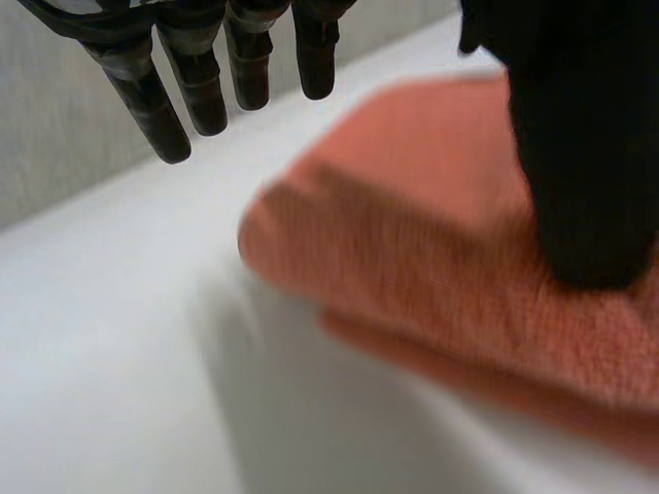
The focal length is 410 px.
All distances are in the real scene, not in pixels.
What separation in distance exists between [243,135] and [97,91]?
212mm

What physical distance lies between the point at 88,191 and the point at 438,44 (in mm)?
591

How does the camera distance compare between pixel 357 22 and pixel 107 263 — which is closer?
pixel 107 263

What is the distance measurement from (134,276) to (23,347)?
0.285 feet

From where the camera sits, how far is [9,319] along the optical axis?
12.74 inches

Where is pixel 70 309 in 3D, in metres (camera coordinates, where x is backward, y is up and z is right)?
(-0.311, -0.046, -0.202)

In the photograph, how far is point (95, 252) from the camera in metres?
0.386

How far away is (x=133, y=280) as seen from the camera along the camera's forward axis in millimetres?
319

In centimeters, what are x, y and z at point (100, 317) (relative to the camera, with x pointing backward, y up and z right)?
(-29.0, -4.9, -16.6)

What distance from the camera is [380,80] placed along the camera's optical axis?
1.973 feet

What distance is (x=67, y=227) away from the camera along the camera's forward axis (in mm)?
480

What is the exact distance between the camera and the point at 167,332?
26.0cm

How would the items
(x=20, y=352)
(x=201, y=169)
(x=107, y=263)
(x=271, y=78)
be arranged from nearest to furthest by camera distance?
(x=20, y=352), (x=107, y=263), (x=201, y=169), (x=271, y=78)

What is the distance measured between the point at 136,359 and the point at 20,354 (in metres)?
0.102

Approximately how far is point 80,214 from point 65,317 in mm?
254

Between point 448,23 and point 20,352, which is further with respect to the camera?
point 448,23

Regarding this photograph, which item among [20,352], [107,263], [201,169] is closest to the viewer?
[20,352]

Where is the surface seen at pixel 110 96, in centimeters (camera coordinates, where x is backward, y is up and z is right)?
(-56.5, 21.8, -31.0)

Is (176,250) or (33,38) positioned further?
(33,38)

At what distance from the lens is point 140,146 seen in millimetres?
606

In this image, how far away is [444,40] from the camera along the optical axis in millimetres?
664

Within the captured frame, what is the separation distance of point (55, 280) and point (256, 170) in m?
0.221

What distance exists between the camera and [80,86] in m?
0.546
